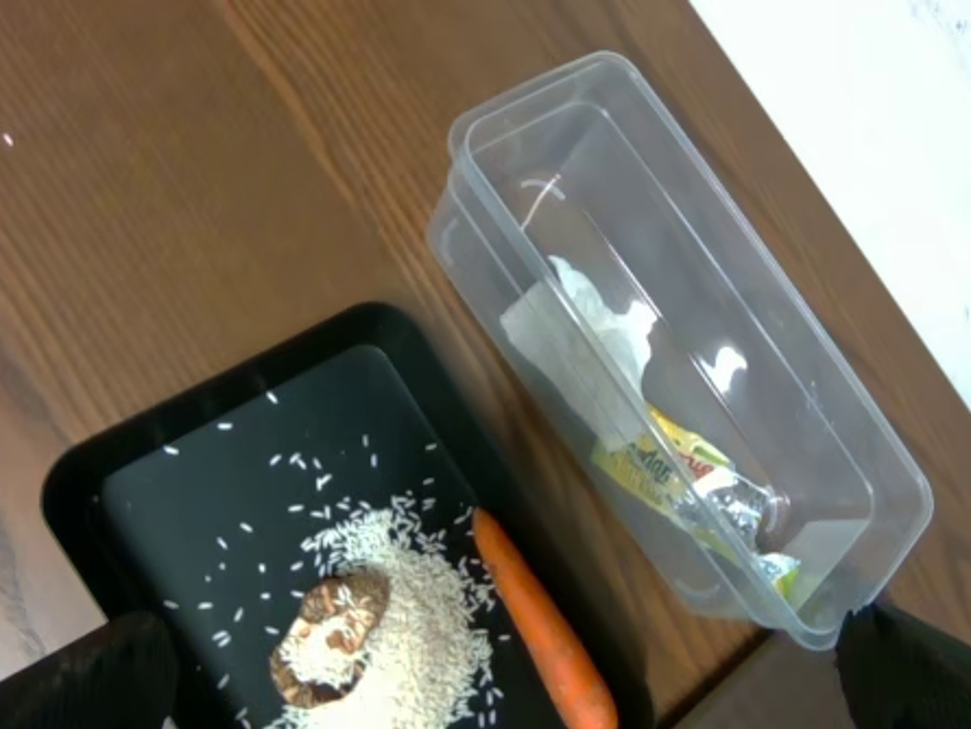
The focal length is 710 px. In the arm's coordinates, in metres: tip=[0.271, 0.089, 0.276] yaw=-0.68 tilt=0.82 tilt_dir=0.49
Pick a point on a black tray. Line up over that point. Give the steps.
Black tray: pixel (147, 500)
Spot straight below the gripper: (278, 610)
Offset right in the image ≈ -0.065 m
Offset up in the image ≈ 0.050 m
Image right, in the arm's axes = (cos(yaw), sin(yaw)) = (cos(-0.68), sin(-0.68)) = (0.778, -0.629)
Image up, in the arm's axes = (-sin(yaw), cos(yaw)) = (0.629, 0.778)
Move = offset right · image right + offset up · image up = -0.065 · (0.778, -0.629) + 0.050 · (0.629, 0.778) = (-0.019, 0.080) m
Goal = tip + move = (0.271, 0.089) + (-0.019, 0.080) = (0.252, 0.169) m
Distance to move = √((-0.019)² + 0.080²) = 0.082 m
Lined up before the move (within 0.02 m)? 0.082 ≥ 0.02, so no
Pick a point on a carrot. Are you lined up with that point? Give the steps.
Carrot: pixel (574, 684)
Spot straight below the gripper: (278, 610)
Offset right in the image ≈ 0.148 m
Offset up in the image ≈ -0.036 m
Image right, in the arm's axes = (cos(yaw), sin(yaw)) = (cos(-0.68), sin(-0.68)) = (0.778, -0.629)
Image up, in the arm's axes = (-sin(yaw), cos(yaw)) = (0.629, 0.778)
Move = offset right · image right + offset up · image up = 0.148 · (0.778, -0.629) + (-0.036) · (0.629, 0.778) = (0.092, -0.121) m
Goal = tip + move = (0.271, 0.089) + (0.092, -0.121) = (0.363, -0.032) m
Distance to move = √(0.092² + (-0.121)²) = 0.152 m
Lined up (within 0.02 m)? 0.152 ≥ 0.02, so no
